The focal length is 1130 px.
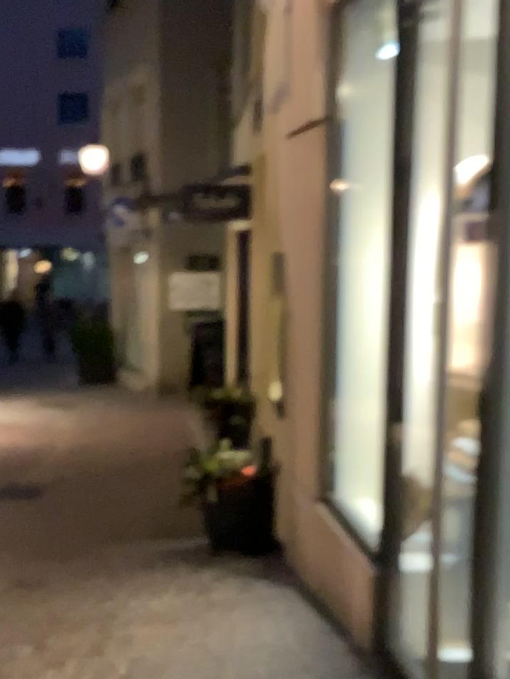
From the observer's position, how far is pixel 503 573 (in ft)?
9.87

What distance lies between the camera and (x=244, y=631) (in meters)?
4.49

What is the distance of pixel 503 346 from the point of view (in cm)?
283

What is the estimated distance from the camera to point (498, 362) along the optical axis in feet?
9.25
